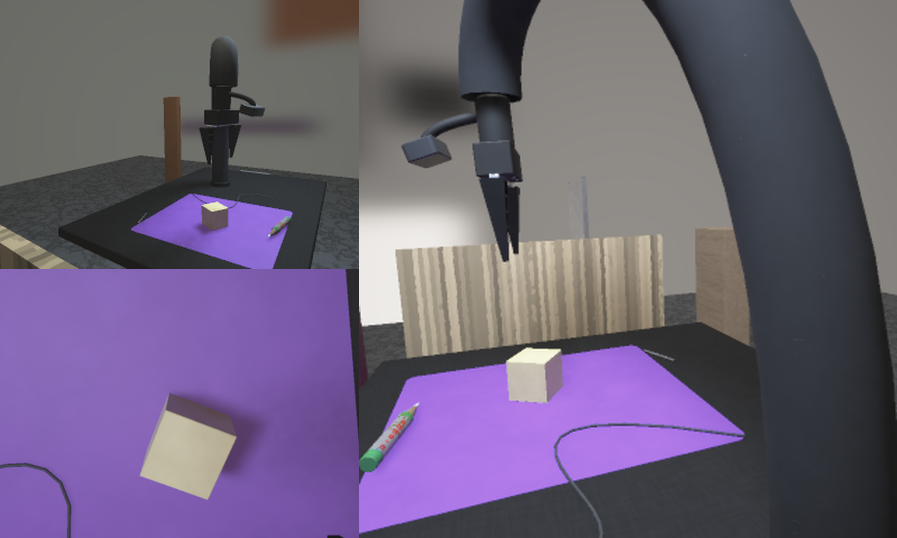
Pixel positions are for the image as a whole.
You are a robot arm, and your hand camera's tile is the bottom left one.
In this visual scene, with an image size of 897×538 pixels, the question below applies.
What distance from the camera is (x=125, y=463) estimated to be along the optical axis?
0.35 meters

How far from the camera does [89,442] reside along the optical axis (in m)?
0.35

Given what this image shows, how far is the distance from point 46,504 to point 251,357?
0.773ft

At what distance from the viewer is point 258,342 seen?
32.1 cm

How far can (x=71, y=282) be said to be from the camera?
1.025 feet

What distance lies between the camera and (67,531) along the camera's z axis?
1.209ft

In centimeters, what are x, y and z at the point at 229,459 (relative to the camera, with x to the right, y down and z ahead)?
(4.6, 5.1, 34.9)

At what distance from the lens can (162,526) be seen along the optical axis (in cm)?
36.8

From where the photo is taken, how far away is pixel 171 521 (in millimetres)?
366

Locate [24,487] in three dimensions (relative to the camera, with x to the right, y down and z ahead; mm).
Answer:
(-146, 80, 360)

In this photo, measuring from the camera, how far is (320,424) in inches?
13.31

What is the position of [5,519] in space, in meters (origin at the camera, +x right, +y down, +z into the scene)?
(-0.169, 0.114, 0.370)

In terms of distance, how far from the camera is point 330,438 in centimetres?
34.1
